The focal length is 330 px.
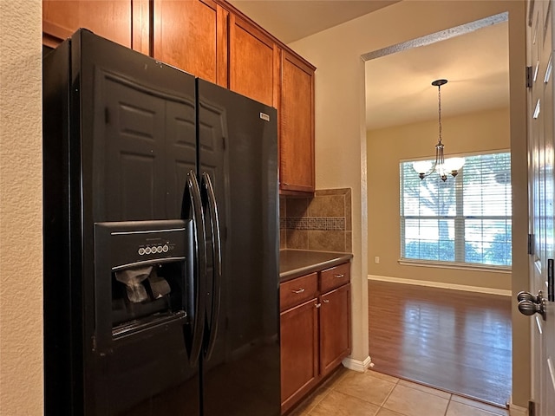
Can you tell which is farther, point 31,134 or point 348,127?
point 348,127

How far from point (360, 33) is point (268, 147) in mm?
1585

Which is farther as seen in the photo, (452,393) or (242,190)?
(452,393)

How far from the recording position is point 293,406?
2033 millimetres

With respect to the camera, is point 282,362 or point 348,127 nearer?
point 282,362

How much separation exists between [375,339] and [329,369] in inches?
41.1

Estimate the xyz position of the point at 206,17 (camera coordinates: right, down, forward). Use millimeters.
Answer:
(-385, -1036, 1821)

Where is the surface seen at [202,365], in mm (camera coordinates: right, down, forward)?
(-267, 560, 1191)

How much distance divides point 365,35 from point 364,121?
63 cm

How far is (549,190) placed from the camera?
2.70ft

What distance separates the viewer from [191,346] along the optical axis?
3.77 ft

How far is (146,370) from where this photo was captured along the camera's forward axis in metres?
1.03

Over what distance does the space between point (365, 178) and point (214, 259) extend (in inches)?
68.1

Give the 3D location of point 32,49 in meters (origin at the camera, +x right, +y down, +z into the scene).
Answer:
(-0.47, -0.30, 0.64)

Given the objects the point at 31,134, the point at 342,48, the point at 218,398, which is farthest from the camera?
the point at 342,48

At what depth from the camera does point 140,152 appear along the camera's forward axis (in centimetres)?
103

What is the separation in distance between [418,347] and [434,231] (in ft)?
9.68

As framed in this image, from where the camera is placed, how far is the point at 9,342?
60 centimetres

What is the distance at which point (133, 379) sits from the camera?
100 centimetres

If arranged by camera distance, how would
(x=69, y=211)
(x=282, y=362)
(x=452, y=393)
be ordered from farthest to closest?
(x=452, y=393) → (x=282, y=362) → (x=69, y=211)

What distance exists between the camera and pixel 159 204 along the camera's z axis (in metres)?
1.07

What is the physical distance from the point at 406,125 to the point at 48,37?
5387 millimetres

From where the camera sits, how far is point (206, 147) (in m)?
1.23
